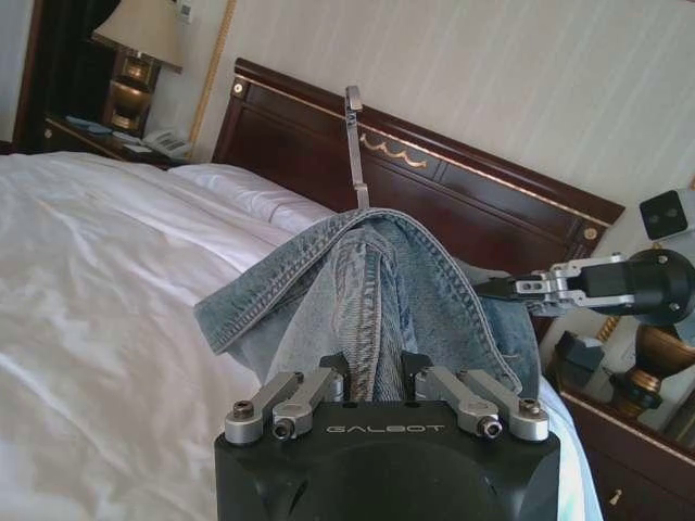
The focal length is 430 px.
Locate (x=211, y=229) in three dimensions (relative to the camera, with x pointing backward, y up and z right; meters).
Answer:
(-1.221, 0.111, -0.395)

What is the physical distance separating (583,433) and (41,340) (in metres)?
1.498

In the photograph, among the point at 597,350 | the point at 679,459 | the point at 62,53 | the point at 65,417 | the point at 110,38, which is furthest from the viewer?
the point at 62,53

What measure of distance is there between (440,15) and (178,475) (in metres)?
2.055

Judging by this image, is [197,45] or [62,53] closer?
[197,45]

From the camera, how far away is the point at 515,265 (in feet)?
6.160

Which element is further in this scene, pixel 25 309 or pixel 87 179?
pixel 87 179

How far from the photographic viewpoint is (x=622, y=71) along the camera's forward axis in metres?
1.690

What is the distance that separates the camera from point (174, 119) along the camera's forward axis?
8.092 feet

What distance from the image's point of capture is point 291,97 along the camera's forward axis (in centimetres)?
214.5

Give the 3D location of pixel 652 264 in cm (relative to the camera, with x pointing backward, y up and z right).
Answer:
(-36.3, 0.4, 25.8)

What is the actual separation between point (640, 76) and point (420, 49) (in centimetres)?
89.9

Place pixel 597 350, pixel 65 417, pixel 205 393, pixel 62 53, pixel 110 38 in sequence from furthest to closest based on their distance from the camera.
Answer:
pixel 62 53
pixel 110 38
pixel 597 350
pixel 205 393
pixel 65 417

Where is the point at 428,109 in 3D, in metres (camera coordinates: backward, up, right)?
(-1.975, 0.738, 0.363)

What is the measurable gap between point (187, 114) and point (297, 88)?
28.88 inches

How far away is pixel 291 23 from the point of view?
2145 mm

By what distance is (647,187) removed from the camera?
67.03 inches

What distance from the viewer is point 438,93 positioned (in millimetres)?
1951

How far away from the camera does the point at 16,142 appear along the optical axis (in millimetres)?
2943

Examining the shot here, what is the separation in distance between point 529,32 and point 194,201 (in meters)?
1.535

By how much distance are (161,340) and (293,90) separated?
67.66 inches

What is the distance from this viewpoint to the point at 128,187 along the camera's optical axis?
134.2cm

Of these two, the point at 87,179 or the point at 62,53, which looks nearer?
the point at 87,179
